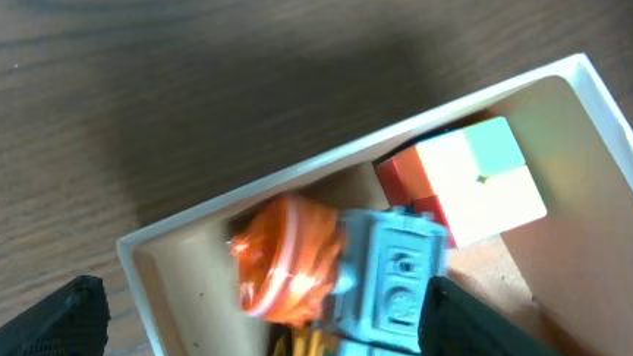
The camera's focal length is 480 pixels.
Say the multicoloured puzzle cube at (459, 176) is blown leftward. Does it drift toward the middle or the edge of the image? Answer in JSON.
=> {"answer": "the middle"}
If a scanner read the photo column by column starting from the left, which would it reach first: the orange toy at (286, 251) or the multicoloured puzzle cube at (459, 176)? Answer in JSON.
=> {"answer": "the orange toy"}
